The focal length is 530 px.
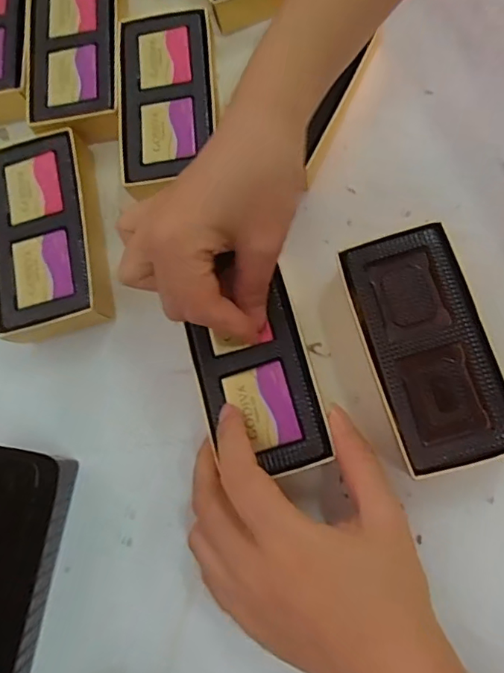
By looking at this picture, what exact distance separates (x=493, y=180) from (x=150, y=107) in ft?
0.674

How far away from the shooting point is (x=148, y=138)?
30.0 centimetres

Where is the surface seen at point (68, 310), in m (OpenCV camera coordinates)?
(-0.097, -0.017, 0.290)

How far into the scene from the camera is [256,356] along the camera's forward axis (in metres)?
0.275

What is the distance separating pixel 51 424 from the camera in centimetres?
31.9

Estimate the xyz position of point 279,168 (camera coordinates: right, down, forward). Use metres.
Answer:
(0.013, -0.079, 0.237)

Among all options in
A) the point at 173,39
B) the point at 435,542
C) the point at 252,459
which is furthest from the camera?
the point at 173,39

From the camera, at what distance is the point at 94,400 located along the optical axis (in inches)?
12.51

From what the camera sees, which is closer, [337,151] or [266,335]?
[266,335]

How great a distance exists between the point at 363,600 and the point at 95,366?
18.5 centimetres

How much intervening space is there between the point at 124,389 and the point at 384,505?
15.4 cm

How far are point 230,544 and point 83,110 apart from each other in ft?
0.817

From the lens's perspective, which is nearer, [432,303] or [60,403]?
[432,303]

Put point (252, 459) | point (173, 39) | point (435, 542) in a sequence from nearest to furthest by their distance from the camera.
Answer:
1. point (252, 459)
2. point (435, 542)
3. point (173, 39)

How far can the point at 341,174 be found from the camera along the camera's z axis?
30.8cm

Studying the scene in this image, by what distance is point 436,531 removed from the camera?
0.901 ft

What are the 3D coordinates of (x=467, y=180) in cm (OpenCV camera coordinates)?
(12.6, -9.2, 29.4)

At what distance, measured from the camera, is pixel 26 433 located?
1.049 feet

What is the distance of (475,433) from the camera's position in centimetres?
25.1

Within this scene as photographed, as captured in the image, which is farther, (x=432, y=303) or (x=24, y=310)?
(x=24, y=310)

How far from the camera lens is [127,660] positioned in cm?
29.2

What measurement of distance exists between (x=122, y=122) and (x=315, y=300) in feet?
0.505
